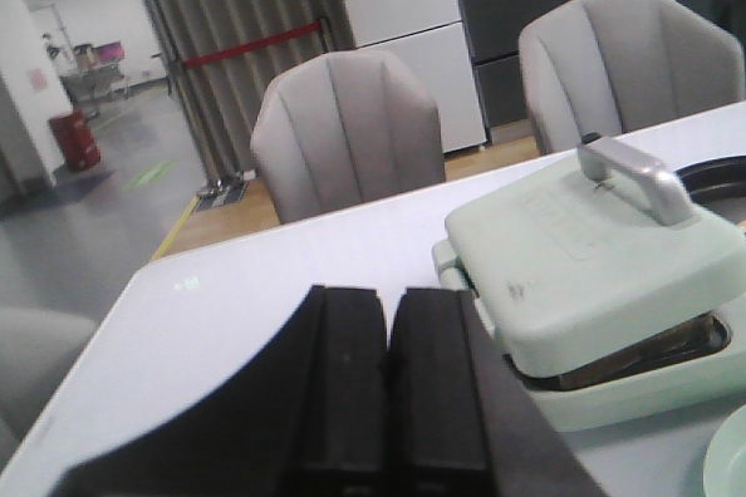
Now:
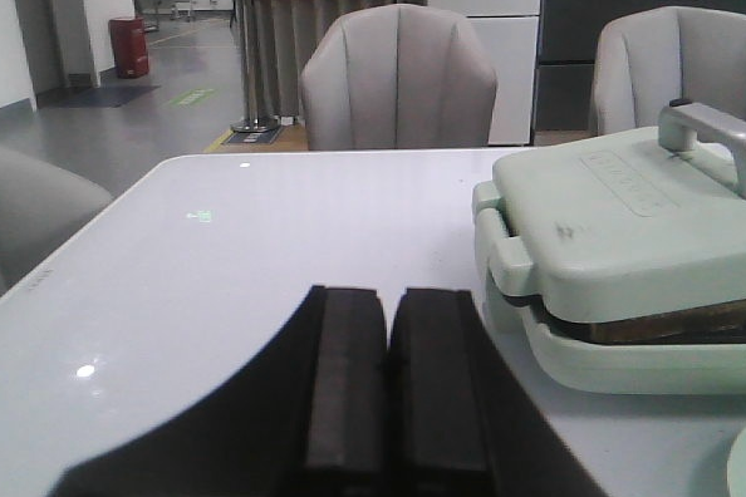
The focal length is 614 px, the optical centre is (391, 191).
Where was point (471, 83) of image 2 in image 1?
[413, 113]
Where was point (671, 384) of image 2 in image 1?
[640, 407]
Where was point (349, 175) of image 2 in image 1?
[318, 245]
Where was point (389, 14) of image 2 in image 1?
[319, 66]
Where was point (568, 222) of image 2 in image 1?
[517, 280]
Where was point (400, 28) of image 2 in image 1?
[332, 78]
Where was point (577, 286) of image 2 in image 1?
[536, 346]
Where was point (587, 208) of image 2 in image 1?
[532, 261]
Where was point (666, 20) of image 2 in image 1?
[575, 14]
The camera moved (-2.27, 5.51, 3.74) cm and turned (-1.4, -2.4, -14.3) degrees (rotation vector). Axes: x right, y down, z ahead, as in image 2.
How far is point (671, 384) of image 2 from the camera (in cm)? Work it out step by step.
Match in image 1: (640, 407)
Lens distortion: small
Without the rotation = (640, 407) rotated by (1.4, 2.4, 14.3) degrees = (608, 452)
Parallax in y = 452 - 384 = 68 px
Pixels from centre = 452 - 191 = 261 px
Depth = (focal length * move down - pixels from centre * move ahead) / parallax = (614 * 5.51 - 261 * 3.74) / 68 = (3383.14 - 976.14) / 68 = 2407 / 68 = 35.4 cm
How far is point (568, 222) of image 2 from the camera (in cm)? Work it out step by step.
Match in image 1: (517, 280)
Lens distortion: small
Without the rotation = (517, 280) rotated by (1.4, 2.4, 14.3) degrees = (519, 297)
Parallax in y = 297 - 222 = 75 px
Pixels from centre = 297 - 191 = 106 px
Depth = (focal length * move down - pixels from centre * move ahead) / parallax = (614 * 5.51 - 106 * 3.74) / 75 = (3383.14 - 396.44) / 75 = 2986.7 / 75 = 39.8 cm
